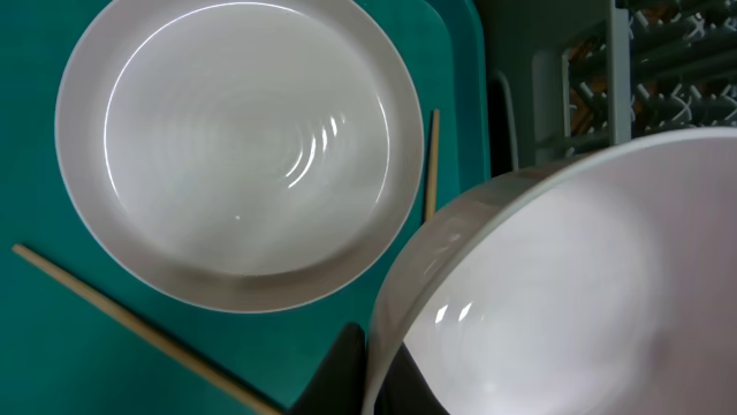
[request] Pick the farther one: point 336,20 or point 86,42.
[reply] point 336,20
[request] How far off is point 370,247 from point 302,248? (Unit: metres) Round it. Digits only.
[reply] 0.04
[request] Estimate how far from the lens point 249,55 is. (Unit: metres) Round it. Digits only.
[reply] 0.21
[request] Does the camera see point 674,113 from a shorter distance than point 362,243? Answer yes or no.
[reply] no
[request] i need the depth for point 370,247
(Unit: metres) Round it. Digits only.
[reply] 0.23
